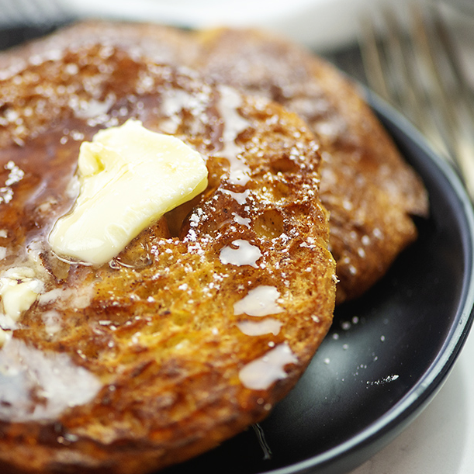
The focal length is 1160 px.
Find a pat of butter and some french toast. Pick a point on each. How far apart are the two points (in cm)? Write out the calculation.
Pat of butter: at (124, 190), depth ≈ 21.8 cm
French toast: at (298, 87), depth ≈ 26.7 cm
Difference in the image plane ≈ 4.7 cm
Depth difference = 26.7 − 21.8 = 4.9 cm
Distance = √(difference in the image plane² + depth difference²) = √(4.7² + 4.9²) = 6.8 cm
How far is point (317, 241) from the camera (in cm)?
21.9
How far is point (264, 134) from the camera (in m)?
0.23
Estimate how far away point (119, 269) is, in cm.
21.5
